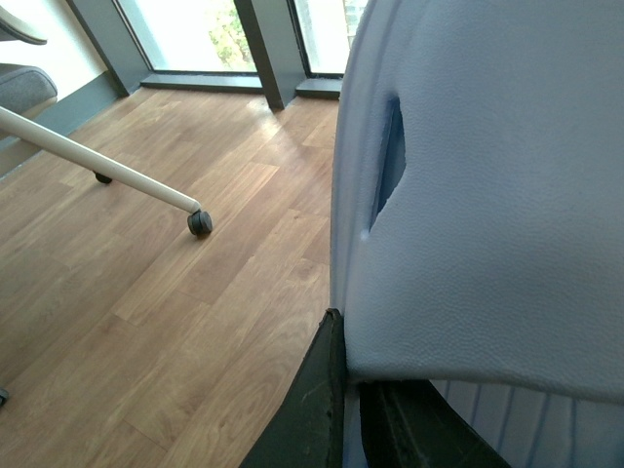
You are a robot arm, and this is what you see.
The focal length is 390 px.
**am i right that the castor near [200, 222] is further from camera than the point at [323, 390]
Return a boolean.**
true

**How far away does the pale blue slide slipper near [487, 186] sit from the point where this was shot? Round it. Reply in plain English.**
The distance between the lens and the pale blue slide slipper near [487, 186] is 0.06 metres.

**What's the distance to the point at [402, 295] from the camera position? Round it. Reply in plain English.**
Measured from the camera, the point at [402, 295] is 0.07 metres away.

**Determine the distance from the pale blue slide slipper near [487, 186] to the point at [334, 369]. Round it. Reply in plain English.**
The real-world distance between the pale blue slide slipper near [487, 186] and the point at [334, 369] is approximately 0.04 metres.

**What depth does the camera see the point at [252, 419] at? Round it. Reply in plain English.**
The camera is separated from the point at [252, 419] by 0.61 metres.

**Tell me the distance from the viewpoint to the point at [152, 213]. Round it. Reply in plain English.**
The range from the camera to the point at [152, 213] is 1.08 metres.

**Is the point at [334, 369] or the point at [305, 107] the nearer one? Reply in plain English.**
Of the point at [334, 369] and the point at [305, 107], nearest the camera position is the point at [334, 369].

